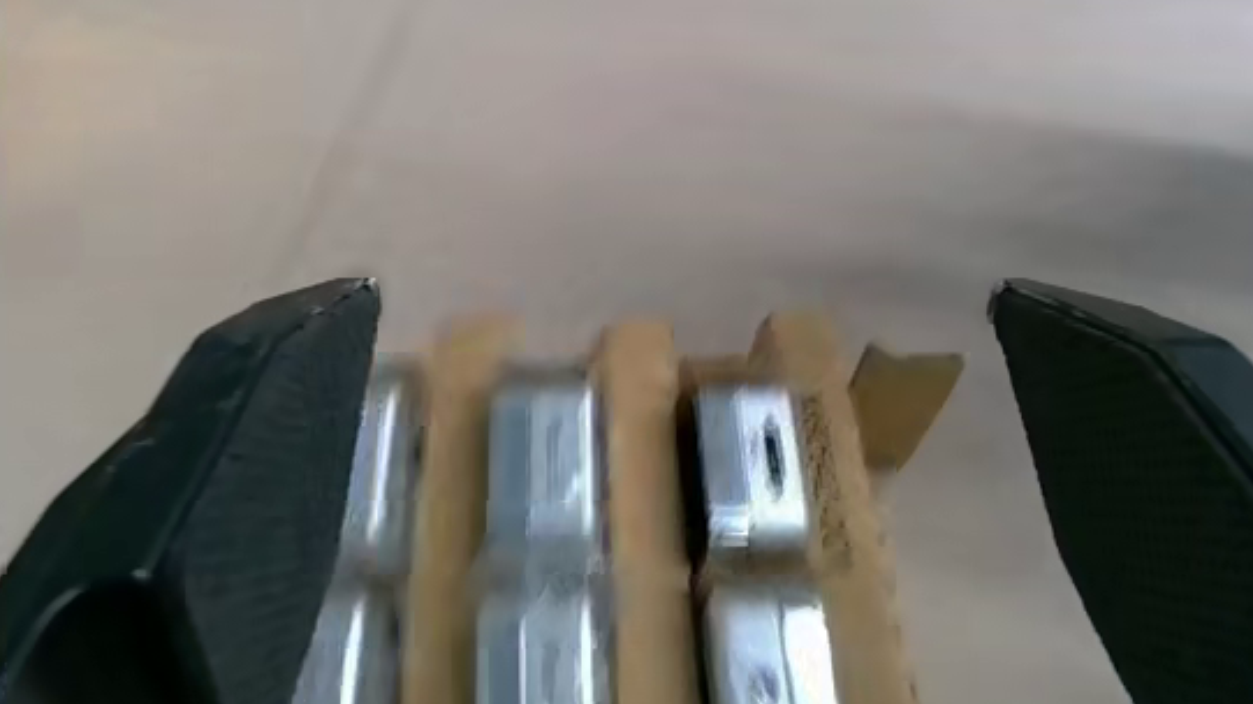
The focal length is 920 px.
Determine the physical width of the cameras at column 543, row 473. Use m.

0.025

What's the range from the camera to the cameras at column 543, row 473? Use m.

0.200

